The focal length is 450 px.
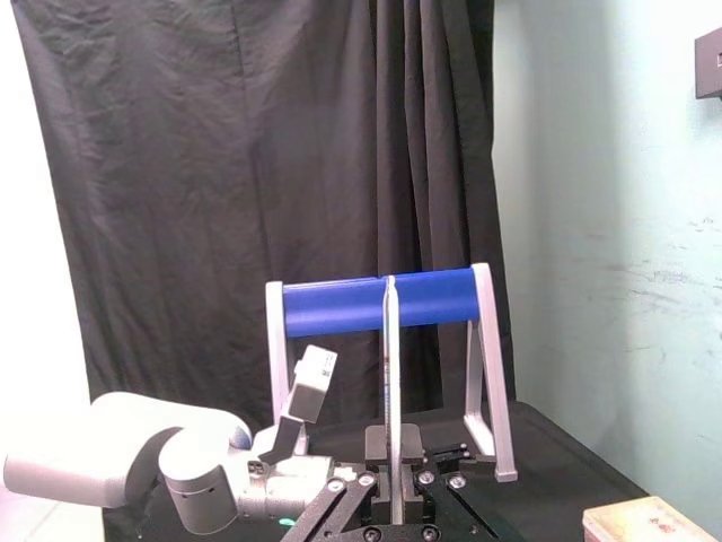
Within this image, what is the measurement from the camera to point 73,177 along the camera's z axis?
1356mm

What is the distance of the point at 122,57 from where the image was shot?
1296mm

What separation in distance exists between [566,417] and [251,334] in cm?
91.3

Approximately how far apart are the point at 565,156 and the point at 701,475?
69.4 cm

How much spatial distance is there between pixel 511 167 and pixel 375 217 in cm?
44.8

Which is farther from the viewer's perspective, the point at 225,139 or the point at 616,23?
the point at 225,139

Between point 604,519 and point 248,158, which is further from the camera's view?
point 248,158

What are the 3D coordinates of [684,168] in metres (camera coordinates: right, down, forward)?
(0.527, -0.181, 0.728)

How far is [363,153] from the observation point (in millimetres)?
1173

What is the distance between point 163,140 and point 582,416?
54.18 inches

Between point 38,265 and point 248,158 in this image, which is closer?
point 248,158

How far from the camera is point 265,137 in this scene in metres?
1.250

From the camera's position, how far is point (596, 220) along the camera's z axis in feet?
3.144

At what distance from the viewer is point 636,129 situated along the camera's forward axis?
0.814 meters

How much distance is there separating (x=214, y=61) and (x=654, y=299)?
1243mm

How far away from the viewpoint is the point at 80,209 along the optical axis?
1.366 metres

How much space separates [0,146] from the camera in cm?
133.8

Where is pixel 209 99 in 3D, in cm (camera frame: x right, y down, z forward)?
(-44.7, -51.0, 126.4)

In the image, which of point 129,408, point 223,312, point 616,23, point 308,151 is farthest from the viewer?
point 223,312

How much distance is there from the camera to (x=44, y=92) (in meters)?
1.327

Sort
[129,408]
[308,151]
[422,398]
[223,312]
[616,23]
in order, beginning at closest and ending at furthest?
[129,408] → [616,23] → [422,398] → [308,151] → [223,312]

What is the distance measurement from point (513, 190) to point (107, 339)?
133.5 centimetres

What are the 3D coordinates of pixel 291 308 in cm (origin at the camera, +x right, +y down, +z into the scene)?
(-9.7, 4.0, 58.4)
